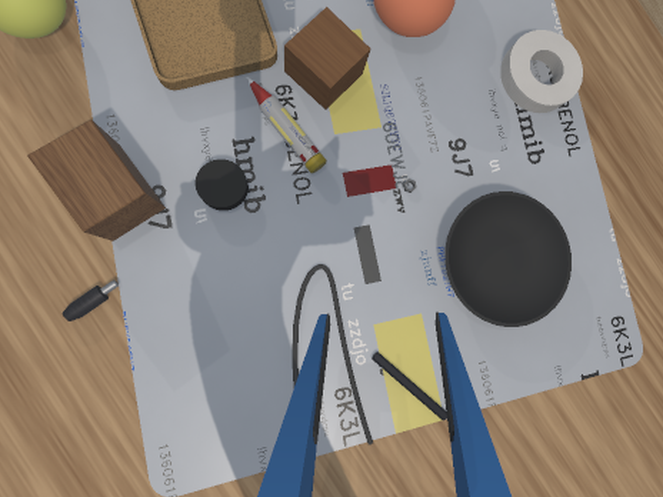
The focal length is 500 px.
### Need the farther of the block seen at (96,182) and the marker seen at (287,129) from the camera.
The marker.

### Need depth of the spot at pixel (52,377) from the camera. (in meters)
0.373 m.

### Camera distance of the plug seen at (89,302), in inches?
14.4 in.

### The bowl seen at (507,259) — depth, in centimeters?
40.2 cm.

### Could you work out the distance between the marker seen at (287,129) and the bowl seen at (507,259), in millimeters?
206 mm.

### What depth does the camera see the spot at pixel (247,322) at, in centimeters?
38.6 cm.

